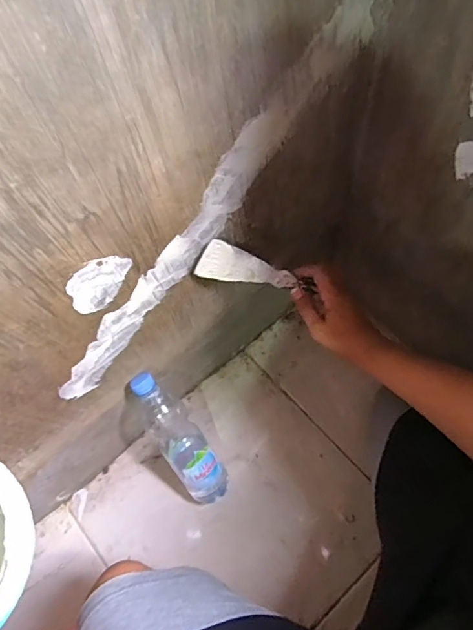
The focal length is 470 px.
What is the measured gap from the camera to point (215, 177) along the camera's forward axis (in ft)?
1.558

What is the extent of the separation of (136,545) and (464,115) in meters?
0.749

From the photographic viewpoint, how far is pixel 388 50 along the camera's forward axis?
49.1cm

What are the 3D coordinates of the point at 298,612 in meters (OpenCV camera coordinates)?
(0.093, 0.446, 0.701)

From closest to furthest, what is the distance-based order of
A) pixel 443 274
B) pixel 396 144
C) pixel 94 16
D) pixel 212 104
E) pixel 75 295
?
1. pixel 94 16
2. pixel 212 104
3. pixel 75 295
4. pixel 396 144
5. pixel 443 274

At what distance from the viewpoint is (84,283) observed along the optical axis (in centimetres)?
45.2

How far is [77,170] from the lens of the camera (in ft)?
1.165

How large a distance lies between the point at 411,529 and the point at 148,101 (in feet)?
1.666

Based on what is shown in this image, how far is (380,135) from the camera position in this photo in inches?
23.03

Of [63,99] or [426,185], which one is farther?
[426,185]

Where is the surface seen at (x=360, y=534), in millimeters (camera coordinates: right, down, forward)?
(193, 340, 726)

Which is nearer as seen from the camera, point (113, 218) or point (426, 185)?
point (113, 218)

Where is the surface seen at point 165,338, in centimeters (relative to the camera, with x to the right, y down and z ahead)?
(-9.8, 3.3, 65.0)

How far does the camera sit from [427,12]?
17.04 inches

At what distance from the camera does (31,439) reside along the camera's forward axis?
0.593 meters

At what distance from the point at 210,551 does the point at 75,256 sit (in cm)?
54.6

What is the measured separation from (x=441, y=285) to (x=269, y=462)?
1.290ft

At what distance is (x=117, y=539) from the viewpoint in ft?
2.489

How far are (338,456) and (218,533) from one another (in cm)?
23.2

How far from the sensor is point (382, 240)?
2.340 feet

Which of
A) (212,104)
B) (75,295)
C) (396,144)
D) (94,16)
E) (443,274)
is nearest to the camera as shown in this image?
(94,16)

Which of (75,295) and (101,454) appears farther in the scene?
(101,454)

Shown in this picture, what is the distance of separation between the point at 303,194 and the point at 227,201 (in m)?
0.146
